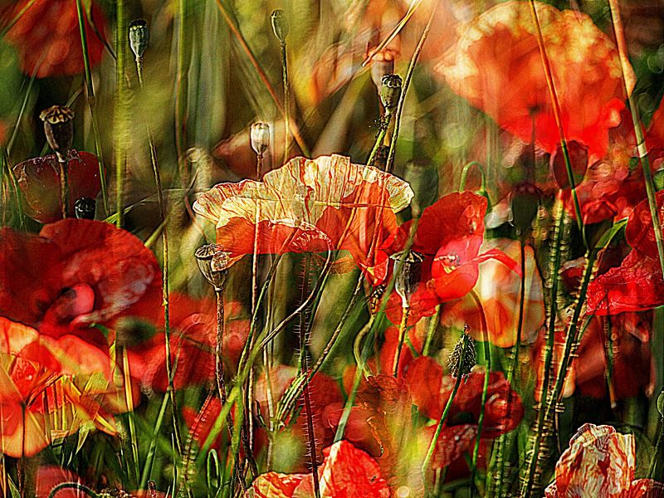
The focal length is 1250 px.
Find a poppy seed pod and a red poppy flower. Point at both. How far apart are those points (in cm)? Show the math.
Poppy seed pod: pixel (407, 275), depth ≈ 40.1 cm
Red poppy flower: pixel (306, 208), depth ≈ 39.1 cm
Difference in the image plane ≈ 3.8 cm
Depth difference = 40.1 - 39.1 = 1.0 cm
Straight-line distance = sqrt(difference in the image plane^2 + depth difference^2) = sqrt(3.8^2 + 1.0^2) = 3.9 cm
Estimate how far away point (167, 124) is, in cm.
39.5
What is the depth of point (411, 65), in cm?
39.9
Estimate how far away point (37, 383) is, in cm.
39.8
